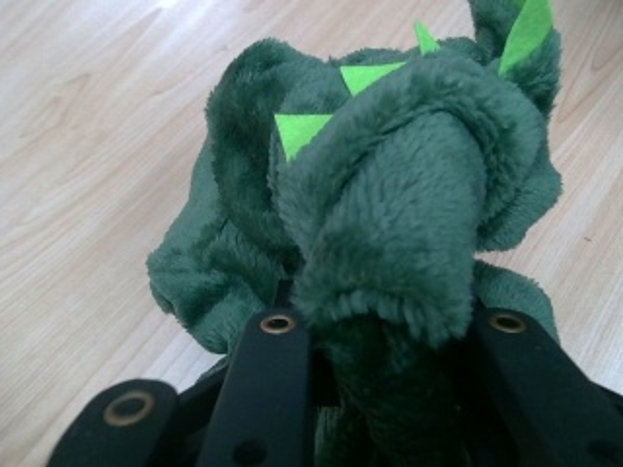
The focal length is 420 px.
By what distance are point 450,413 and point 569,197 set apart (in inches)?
8.58

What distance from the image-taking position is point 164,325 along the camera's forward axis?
23.6 cm

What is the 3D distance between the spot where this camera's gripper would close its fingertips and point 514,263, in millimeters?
158

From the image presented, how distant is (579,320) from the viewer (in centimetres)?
22.2

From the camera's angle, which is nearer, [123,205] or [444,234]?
[444,234]

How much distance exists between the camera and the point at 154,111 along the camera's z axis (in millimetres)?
280

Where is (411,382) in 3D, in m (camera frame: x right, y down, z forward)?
(0.018, 0.026, 0.074)

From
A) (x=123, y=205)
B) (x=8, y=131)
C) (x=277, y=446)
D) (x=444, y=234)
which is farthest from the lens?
(x=8, y=131)

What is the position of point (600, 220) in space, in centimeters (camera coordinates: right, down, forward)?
(16.8, -0.7, 23.9)

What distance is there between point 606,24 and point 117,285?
362mm

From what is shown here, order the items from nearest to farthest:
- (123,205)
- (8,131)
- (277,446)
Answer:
(277,446) → (123,205) → (8,131)

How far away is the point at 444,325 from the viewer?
0.233ft

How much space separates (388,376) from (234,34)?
285mm

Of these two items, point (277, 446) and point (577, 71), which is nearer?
point (277, 446)

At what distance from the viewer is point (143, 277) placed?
9.66 inches

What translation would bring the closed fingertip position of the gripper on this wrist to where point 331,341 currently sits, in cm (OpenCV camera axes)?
(-1.0, 1.2, -3.7)

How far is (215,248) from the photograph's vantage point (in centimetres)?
11.6

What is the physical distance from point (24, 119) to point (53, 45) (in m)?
0.061

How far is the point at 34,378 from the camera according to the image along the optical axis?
0.758ft

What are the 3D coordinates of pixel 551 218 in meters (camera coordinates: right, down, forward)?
(0.141, -0.009, 0.241)

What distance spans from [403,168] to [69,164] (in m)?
0.262

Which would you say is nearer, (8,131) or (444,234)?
(444,234)

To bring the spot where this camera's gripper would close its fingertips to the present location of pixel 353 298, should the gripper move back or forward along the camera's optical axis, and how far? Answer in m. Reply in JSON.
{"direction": "back", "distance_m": 0.040}

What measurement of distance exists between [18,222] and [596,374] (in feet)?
1.113

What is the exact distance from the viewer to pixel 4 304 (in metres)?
0.245

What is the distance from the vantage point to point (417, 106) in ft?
0.250

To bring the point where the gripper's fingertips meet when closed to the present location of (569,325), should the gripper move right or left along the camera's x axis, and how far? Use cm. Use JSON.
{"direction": "right", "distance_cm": 12.6}
